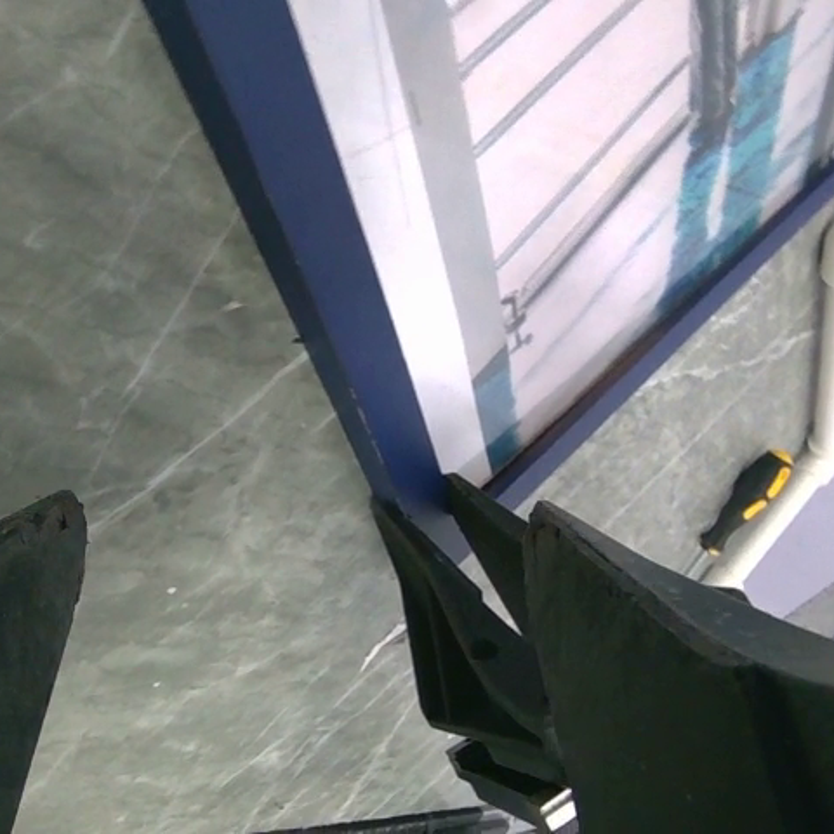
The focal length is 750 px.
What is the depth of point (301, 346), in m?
0.223
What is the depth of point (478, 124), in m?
0.211
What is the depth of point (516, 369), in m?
0.290
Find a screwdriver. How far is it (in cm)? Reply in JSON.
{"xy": [761, 478], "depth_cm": 61.7}
